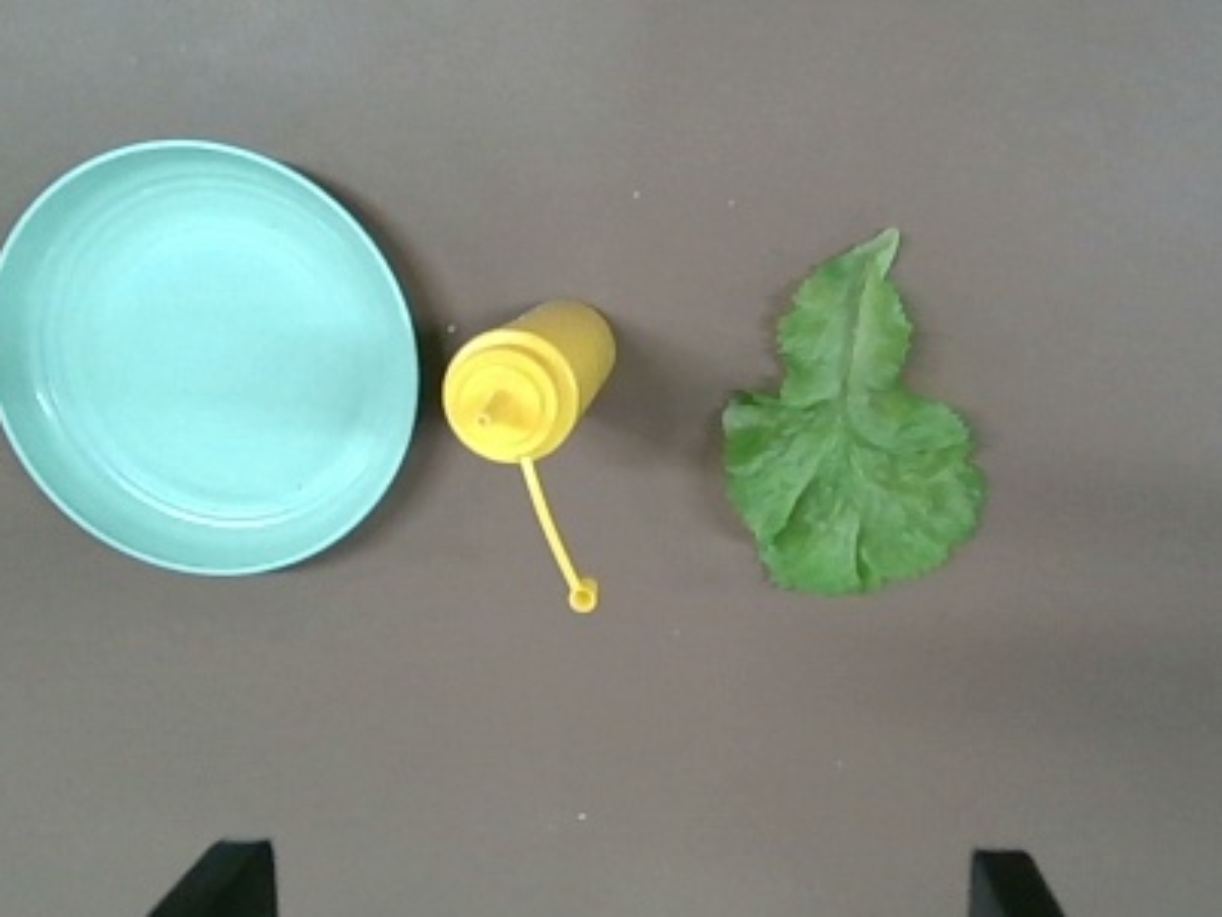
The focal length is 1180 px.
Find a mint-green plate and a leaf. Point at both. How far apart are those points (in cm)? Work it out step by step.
Mint-green plate: at (199, 327), depth ≈ 54.5 cm
Leaf: at (857, 485), depth ≈ 55.1 cm
Offset across the image ≈ 31.4 cm
Depth offset = 55.1 - 54.5 = 0.6 cm
Total distance = √(offset across the image² + depth offset²) = √(31.4² + 0.6²) = 31.4 cm
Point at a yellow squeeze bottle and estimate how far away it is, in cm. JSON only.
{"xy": [516, 388], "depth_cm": 39.9}
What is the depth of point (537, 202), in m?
0.53
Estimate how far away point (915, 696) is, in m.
0.58
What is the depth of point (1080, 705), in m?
0.58
